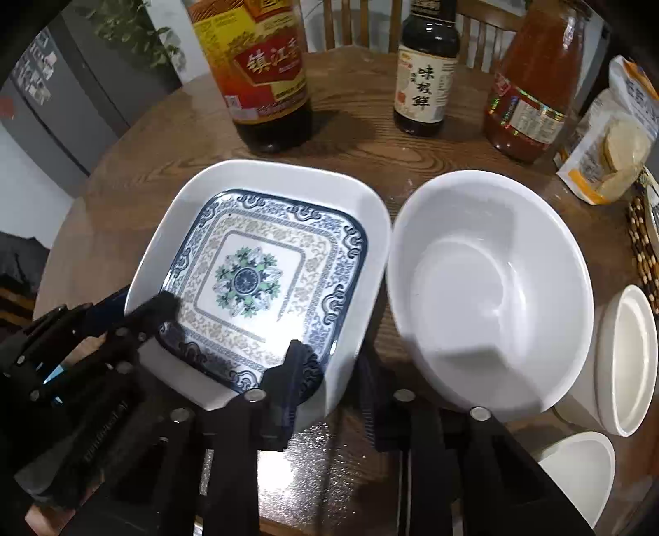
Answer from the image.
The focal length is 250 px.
Input: Which one is farther, camera-wise: pixel (377, 77) or pixel (377, 223)?
A) pixel (377, 223) B) pixel (377, 77)
Output: B
Input: Which one is farther, camera-wise: pixel (244, 189) or pixel (281, 283)?
A) pixel (244, 189) B) pixel (281, 283)
Output: A
Input: Which one is farther, camera-wise: pixel (485, 285) or pixel (420, 366)?
A) pixel (420, 366) B) pixel (485, 285)
Output: B
